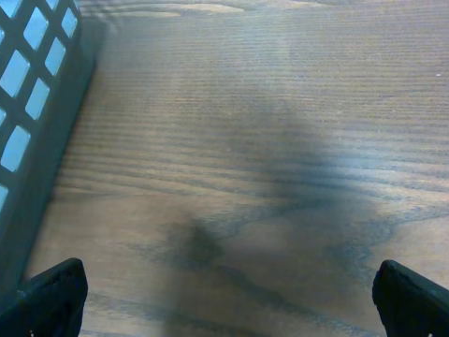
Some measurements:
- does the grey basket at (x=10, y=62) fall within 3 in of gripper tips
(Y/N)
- N.
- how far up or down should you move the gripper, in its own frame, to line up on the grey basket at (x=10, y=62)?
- Up: 2.1 in.
